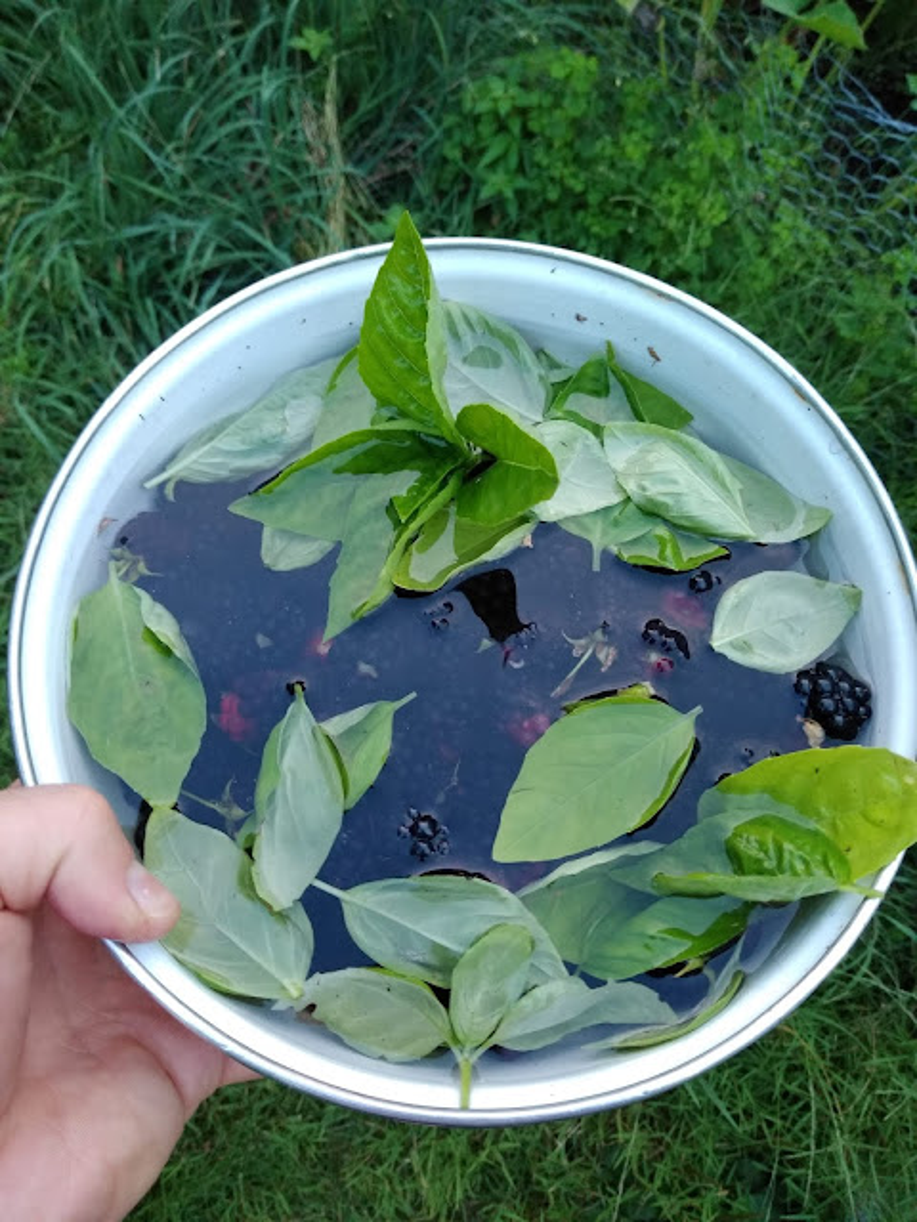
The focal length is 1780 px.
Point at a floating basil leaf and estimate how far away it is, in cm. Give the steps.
Position in the image: (436, 923)
Edge pixels: (316, 884), (549, 938)
Size in pixels = sqrt((549 - 316)^2 + (938 - 884)^2) = 239 px
Physical size: about 5.9 cm
Distance from the camera = focal length * physical size / size in pixels = 1780 * 5.9 / 239 = 43.9 cm
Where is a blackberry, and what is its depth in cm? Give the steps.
Position in the image: (835, 699)
Edge pixels: (809, 671), (858, 732)
Size in pixels = sqrt((858 - 809)^2 + (732 - 671)^2) = 78 px
Physical size: about 2.0 cm
Distance from the camera = focal length * physical size / size in pixels = 1780 * 2.0 / 78 = 45.6 cm
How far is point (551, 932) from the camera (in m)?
0.439
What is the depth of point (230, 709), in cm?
45.6
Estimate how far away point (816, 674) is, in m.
0.462
